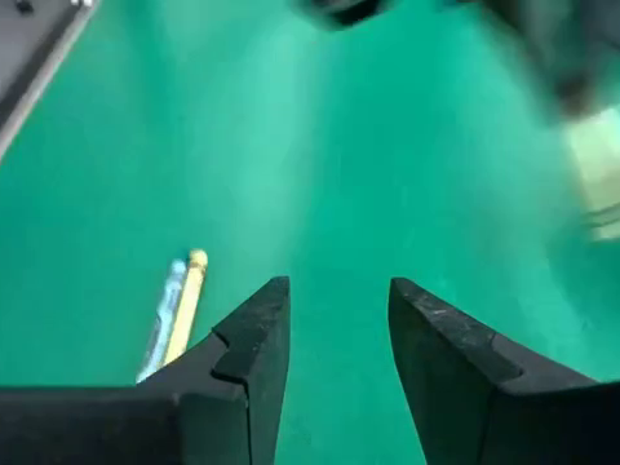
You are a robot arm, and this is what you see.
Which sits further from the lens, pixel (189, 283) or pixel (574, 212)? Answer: pixel (574, 212)
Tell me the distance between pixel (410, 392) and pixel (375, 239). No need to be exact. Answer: approx. 7 in
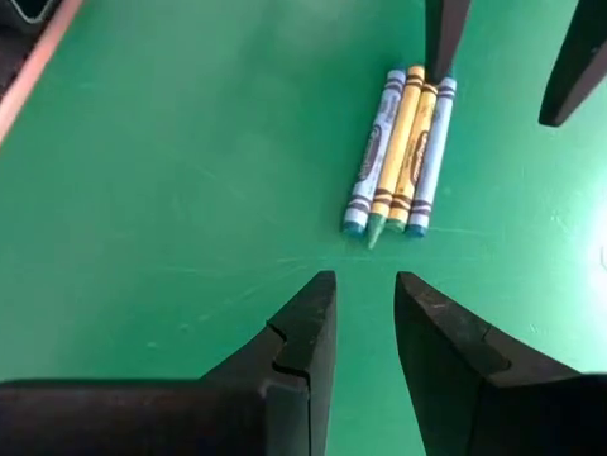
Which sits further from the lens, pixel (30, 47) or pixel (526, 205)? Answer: pixel (526, 205)
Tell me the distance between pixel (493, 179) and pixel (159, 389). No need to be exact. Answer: approx. 8 in
